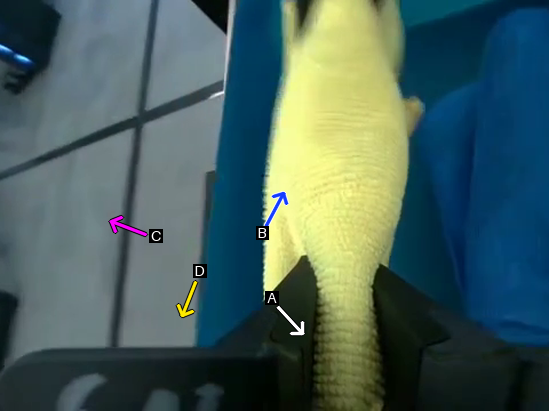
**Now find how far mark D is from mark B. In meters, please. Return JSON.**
{"estimate_m": 1.41}

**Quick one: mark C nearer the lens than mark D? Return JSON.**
{"estimate": false}

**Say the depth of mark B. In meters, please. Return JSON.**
{"estimate_m": 0.11}

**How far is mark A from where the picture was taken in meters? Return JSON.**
{"estimate_m": 0.06}

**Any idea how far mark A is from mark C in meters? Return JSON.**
{"estimate_m": 1.94}

